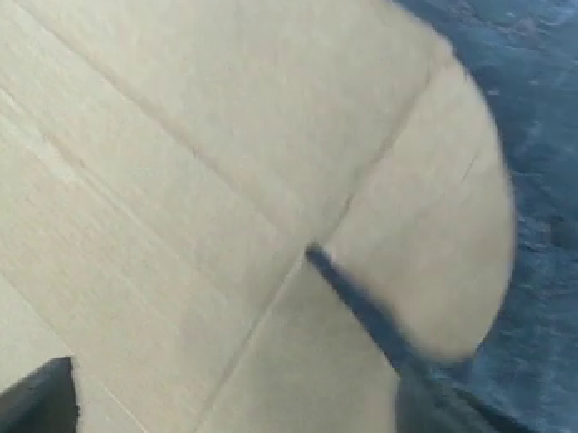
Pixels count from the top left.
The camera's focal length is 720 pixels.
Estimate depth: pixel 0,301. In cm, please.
28.2 centimeters
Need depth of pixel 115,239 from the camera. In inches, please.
7.1 inches
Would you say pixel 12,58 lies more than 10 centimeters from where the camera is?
Yes
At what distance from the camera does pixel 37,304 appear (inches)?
8.2 inches
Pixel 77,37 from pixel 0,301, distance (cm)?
15.2 centimeters
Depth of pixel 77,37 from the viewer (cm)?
17.0 centimeters
